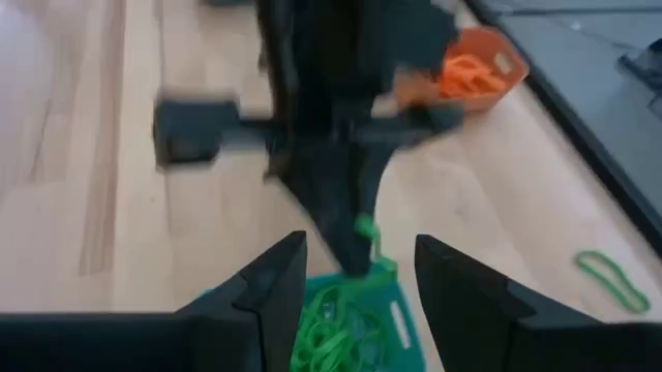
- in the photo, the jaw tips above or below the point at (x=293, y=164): Below
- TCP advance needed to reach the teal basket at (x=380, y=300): 0.127 m
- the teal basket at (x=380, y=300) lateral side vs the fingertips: Right
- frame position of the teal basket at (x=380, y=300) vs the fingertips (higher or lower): Lower
